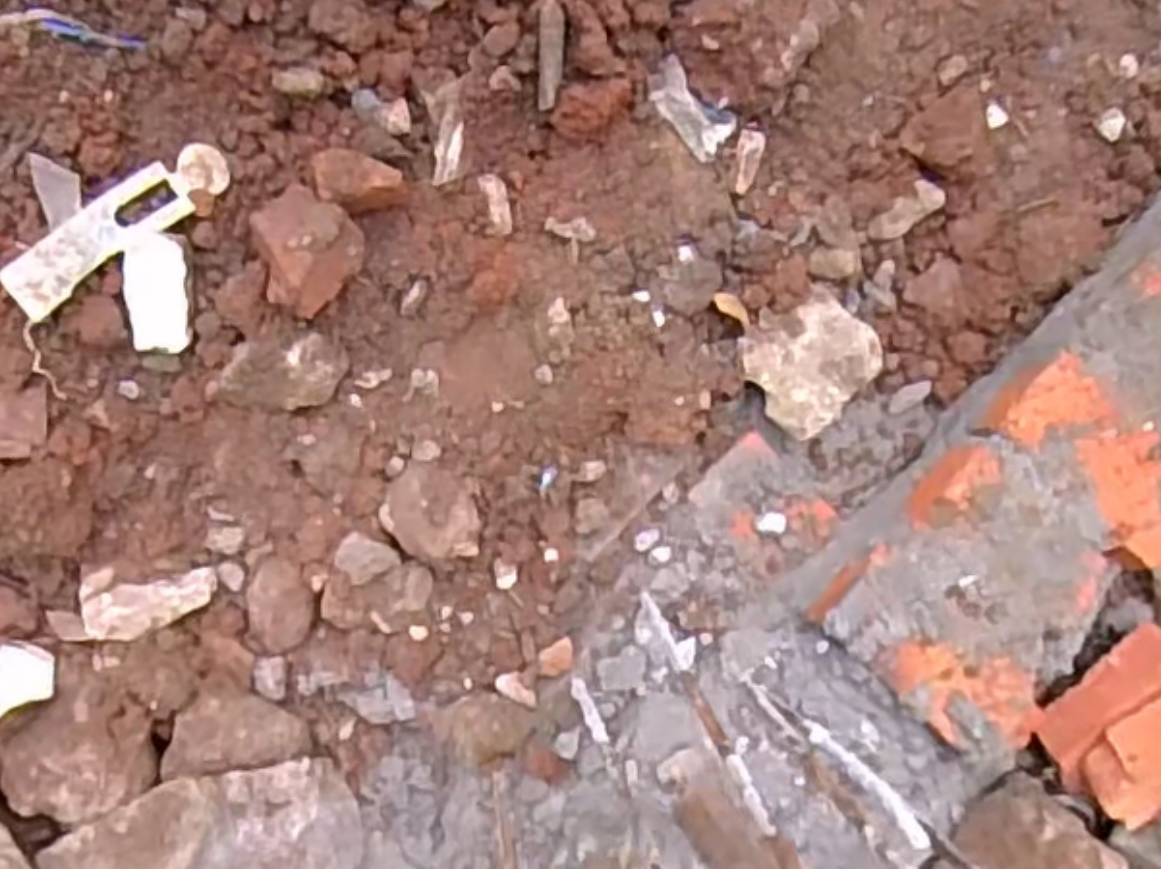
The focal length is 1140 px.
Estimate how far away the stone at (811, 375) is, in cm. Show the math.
Endpoints: (860, 318), (768, 418)
Real size: about 10.5 cm
Apparent size = sqrt((860 - 768)^2 + (418 - 318)^2) = 136 px
Distance = focal length * real size / apparent size = 1140 * 10.5 / 136 = 88.0 cm
